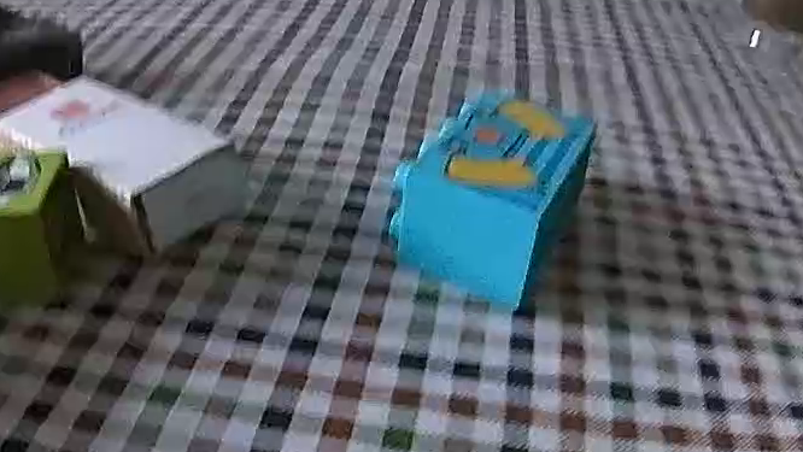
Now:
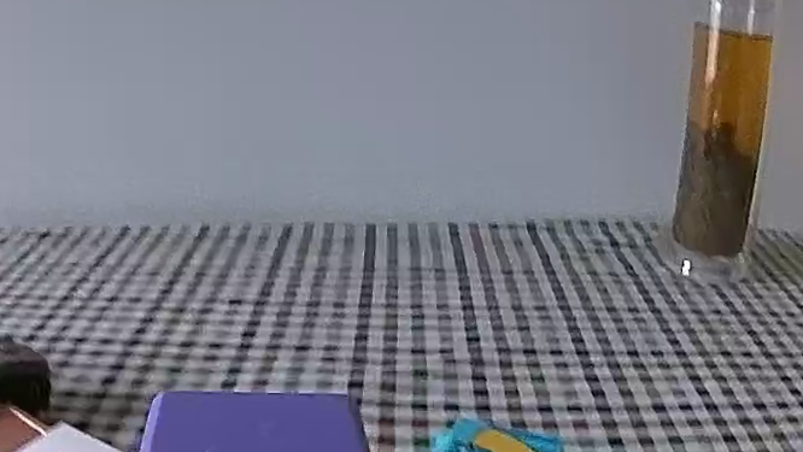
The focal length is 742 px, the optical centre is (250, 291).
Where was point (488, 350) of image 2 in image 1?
[536, 63]
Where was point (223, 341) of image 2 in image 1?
[268, 31]
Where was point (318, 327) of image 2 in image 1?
[365, 27]
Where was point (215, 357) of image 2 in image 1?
[258, 41]
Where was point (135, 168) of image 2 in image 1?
out of view
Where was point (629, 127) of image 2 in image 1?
out of view
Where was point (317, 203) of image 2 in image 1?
out of view
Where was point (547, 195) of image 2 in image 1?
out of view
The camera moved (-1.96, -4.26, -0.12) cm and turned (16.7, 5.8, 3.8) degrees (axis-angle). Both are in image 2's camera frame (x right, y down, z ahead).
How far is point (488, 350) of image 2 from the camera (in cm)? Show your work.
Match in image 1: (536, 63)
Lens distortion: too large to triangulate
Depth ≈ 33.2 cm
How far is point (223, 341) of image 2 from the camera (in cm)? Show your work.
Match in image 1: (268, 31)
Lens distortion: too large to triangulate
Depth ≈ 35.3 cm
